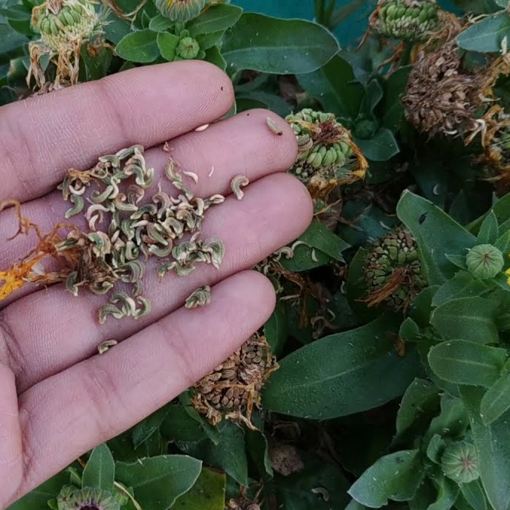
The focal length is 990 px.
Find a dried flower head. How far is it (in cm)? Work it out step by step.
Location: (236, 383)
Edges: (207, 419), (268, 344)
Size in pixels = sqrt((268 - 207)^2 + (419 - 344)^2) = 97 px
Actual size: about 2.3 cm
Depth = focal length * actual size / size in pixels = 990 * 2.3 / 97 = 23.5 cm
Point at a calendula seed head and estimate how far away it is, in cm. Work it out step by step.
Location: (394, 270)
Edges: (390, 308), (398, 229)
Size in pixels = sqrt((398 - 390)^2 + (308 - 229)^2) = 79 px
Actual size: about 2.0 cm
Depth = focal length * actual size / size in pixels = 990 * 2.0 / 79 = 25.1 cm
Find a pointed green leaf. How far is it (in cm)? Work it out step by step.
Location: (341, 375)
Edges: (263, 399), (415, 359)
Size in pixels = sqrt((415 - 263)^2 + (399 - 359)^2) = 157 px
Actual size: about 3.9 cm
Depth = focal length * actual size / size in pixels = 990 * 3.9 / 157 = 24.6 cm
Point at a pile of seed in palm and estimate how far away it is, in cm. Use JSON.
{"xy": [117, 233], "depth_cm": 24.1}
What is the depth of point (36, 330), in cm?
23.2
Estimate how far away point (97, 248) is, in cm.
23.5
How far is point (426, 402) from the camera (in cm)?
23.8
